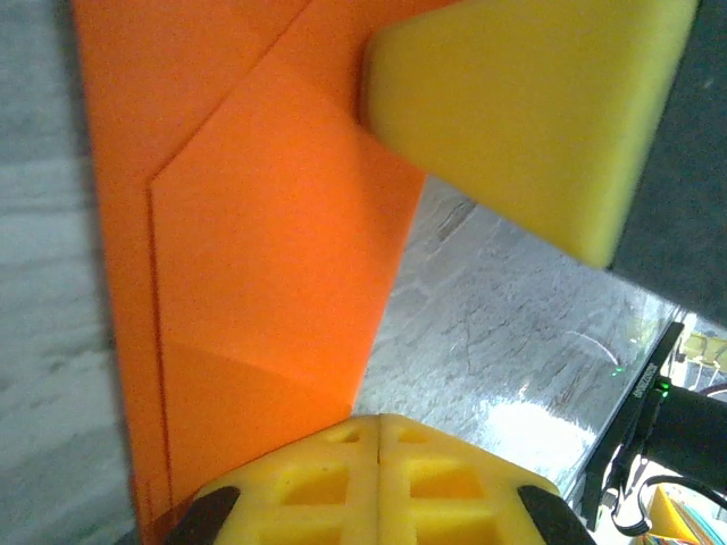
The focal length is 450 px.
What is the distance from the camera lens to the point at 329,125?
0.066 meters

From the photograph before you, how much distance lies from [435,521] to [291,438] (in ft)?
0.097

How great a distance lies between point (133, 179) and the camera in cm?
4.9

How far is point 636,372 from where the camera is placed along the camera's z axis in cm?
32.2

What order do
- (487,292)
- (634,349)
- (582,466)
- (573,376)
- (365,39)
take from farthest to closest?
(634,349)
(582,466)
(573,376)
(487,292)
(365,39)

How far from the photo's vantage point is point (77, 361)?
0.166 ft

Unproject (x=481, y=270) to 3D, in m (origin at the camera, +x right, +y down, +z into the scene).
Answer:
(0.029, -0.001, 0.114)

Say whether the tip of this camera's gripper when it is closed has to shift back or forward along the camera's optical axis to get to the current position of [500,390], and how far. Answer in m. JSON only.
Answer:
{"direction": "forward", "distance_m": 0.050}

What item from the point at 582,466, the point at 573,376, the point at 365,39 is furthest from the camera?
the point at 582,466

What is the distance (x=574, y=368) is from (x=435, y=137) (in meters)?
0.173

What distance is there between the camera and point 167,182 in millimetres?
51

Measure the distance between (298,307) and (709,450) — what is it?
0.349 m

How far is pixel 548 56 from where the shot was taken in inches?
1.91

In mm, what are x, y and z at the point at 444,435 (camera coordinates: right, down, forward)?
(13, 29, 79)

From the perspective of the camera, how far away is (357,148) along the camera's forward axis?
0.234ft

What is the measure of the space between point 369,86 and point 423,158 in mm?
14

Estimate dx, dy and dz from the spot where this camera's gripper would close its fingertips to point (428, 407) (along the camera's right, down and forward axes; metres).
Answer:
(0.014, -0.001, 0.019)

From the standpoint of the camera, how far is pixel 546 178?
2.07 inches

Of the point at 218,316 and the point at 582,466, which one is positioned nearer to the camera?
the point at 218,316

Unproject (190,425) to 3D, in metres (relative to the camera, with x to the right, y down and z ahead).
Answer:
(-0.025, 0.021, 0.061)

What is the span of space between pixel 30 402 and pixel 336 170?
4.9 cm

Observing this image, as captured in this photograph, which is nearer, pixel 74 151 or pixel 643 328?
pixel 74 151

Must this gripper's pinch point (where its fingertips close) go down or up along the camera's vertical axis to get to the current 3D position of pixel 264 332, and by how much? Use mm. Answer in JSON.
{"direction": "up", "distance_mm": 26}

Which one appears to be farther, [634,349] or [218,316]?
[634,349]

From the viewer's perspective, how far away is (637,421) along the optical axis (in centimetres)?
32.1

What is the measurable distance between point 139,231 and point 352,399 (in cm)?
5.2

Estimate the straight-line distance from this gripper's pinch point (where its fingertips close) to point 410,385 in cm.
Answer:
1.6
